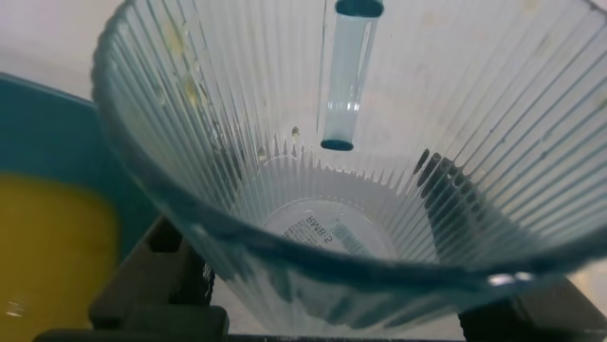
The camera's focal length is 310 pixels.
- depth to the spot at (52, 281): 21 centimetres
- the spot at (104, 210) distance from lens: 25 centimetres
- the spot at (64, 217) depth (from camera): 23 centimetres
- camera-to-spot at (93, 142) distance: 23 centimetres
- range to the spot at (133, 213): 24 centimetres
